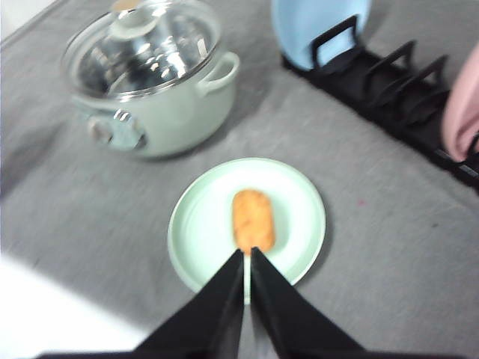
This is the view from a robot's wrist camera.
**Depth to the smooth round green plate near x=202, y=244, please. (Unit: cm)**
~44.0cm

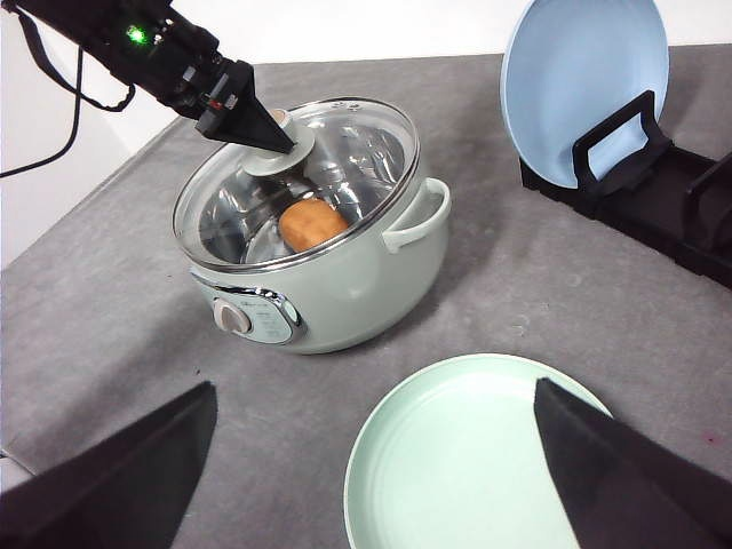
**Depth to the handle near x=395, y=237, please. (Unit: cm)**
~40.9cm

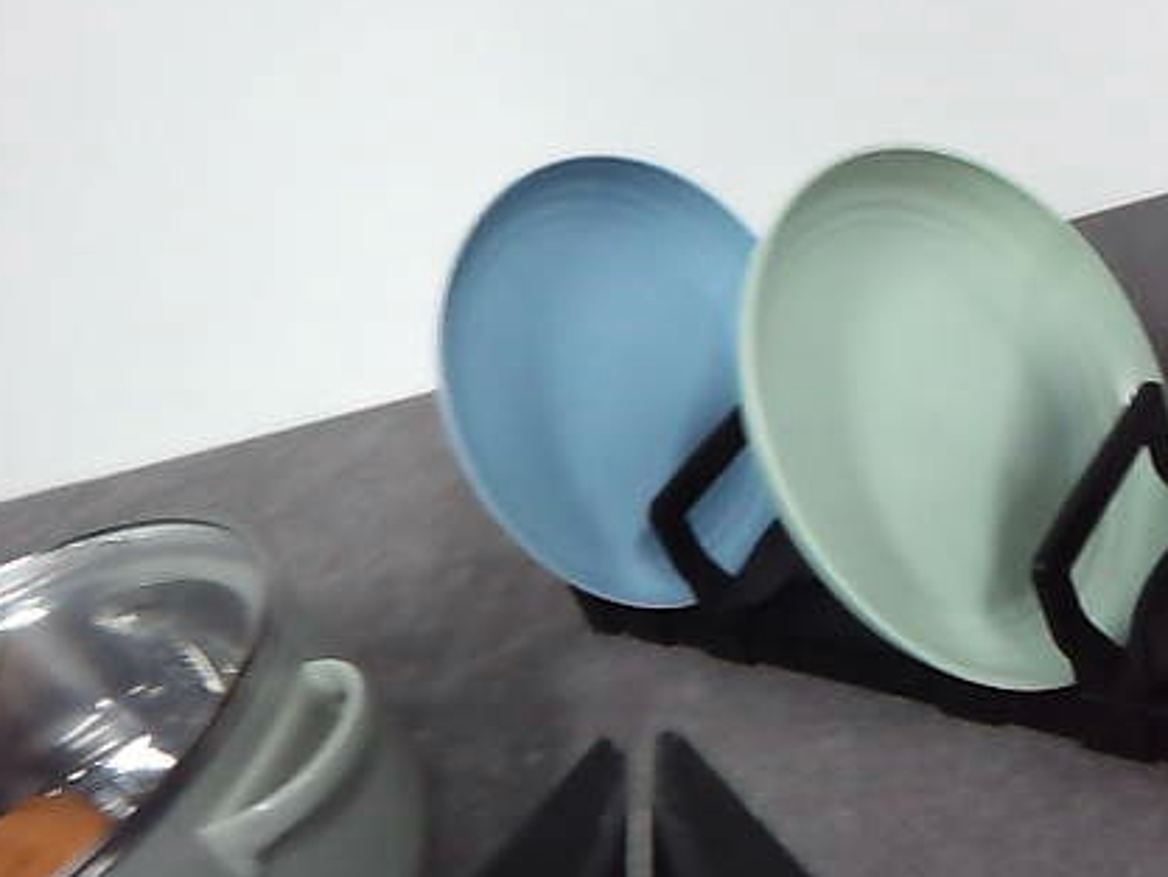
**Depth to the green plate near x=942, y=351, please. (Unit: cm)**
~47.8cm

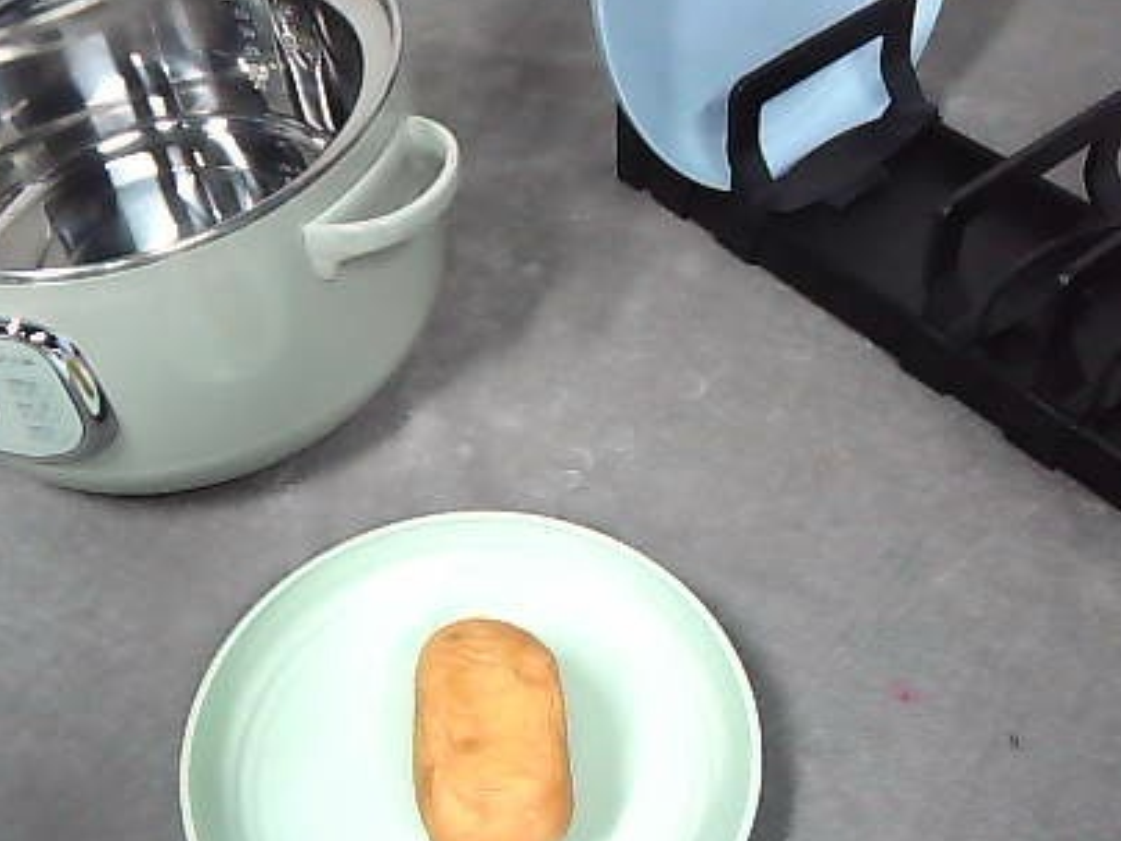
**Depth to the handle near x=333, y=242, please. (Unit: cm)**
~45.4cm

